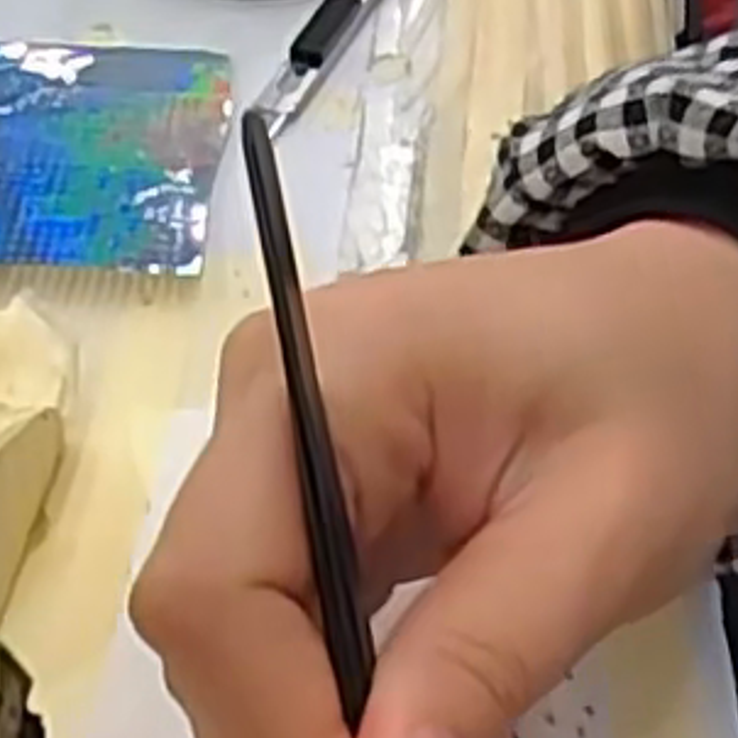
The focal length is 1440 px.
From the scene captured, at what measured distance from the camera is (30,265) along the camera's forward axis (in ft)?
1.01

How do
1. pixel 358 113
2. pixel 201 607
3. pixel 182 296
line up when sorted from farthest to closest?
pixel 358 113
pixel 182 296
pixel 201 607

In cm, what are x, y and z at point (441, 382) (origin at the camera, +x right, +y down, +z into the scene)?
(0.9, 0.2, 18.7)

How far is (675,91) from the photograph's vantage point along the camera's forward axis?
24.4cm

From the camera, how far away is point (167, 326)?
308 mm

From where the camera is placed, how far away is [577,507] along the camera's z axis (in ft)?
0.63

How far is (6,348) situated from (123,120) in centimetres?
12.2

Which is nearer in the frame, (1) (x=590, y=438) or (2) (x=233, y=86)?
(1) (x=590, y=438)

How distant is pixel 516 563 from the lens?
18.7cm

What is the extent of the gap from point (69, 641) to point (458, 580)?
0.09 m

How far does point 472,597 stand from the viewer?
0.18 meters

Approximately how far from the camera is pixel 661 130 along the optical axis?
24.6 centimetres

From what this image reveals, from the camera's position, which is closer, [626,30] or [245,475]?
[245,475]

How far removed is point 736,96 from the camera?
0.25 meters

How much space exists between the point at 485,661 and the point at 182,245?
168 mm

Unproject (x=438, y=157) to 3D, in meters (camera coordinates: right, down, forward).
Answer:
(0.017, -0.052, 0.354)

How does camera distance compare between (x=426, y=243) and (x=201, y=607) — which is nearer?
(x=201, y=607)

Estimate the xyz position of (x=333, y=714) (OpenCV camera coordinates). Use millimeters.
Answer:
(-4, 40, 168)

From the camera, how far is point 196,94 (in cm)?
37.5

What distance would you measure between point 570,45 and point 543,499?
0.23 m

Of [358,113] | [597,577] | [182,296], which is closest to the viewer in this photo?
[597,577]

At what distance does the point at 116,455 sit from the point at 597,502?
11.9cm

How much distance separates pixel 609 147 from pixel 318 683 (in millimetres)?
122
